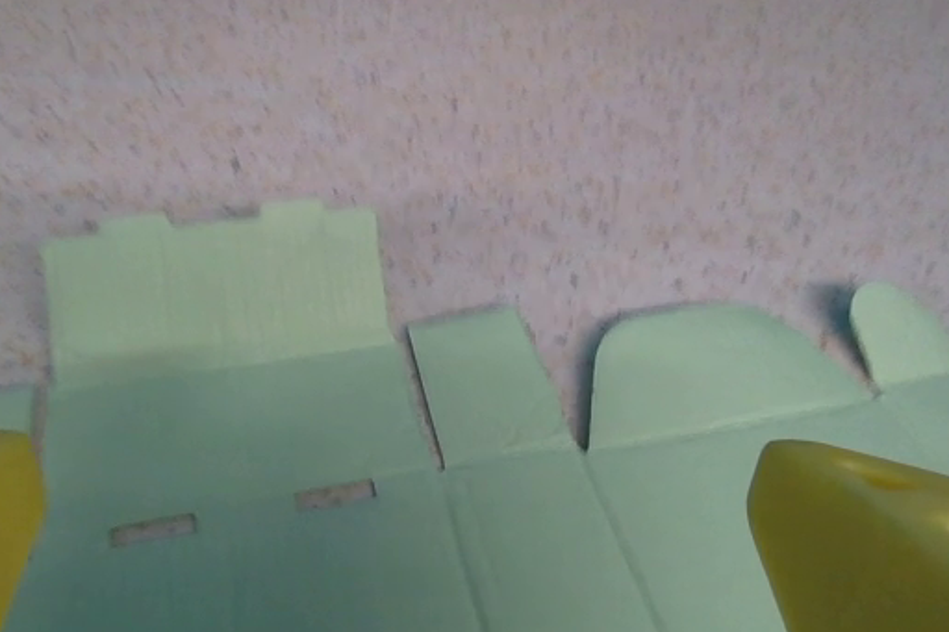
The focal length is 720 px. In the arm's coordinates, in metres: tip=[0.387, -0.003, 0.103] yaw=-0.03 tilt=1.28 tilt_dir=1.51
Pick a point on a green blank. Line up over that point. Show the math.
Green blank: at (347, 453)
Spot straight below the gripper: below the image
Gap right in the image ≈ -0.004 m
Gap up in the image ≈ 0.050 m
Image right, in the arm's axes = (cos(yaw), sin(yaw)) = (cos(-0.03), sin(-0.03)) = (1.000, -0.030)
Image up, in the arm's axes = (-sin(yaw), cos(yaw)) = (0.030, 1.000)
Move = gap right × image right + gap up × image up = -0.004 × (1.000, -0.030) + 0.050 × (0.030, 1.000) = (-0.003, 0.050) m
Goal = tip + move = (0.387, -0.003) + (-0.003, 0.050) = (0.384, 0.047) m
Length of the move = √((-0.003)² + 0.050²) = 0.050 m
Lined up before moving (within 0.02 m)? 0.050 ≥ 0.02, so no
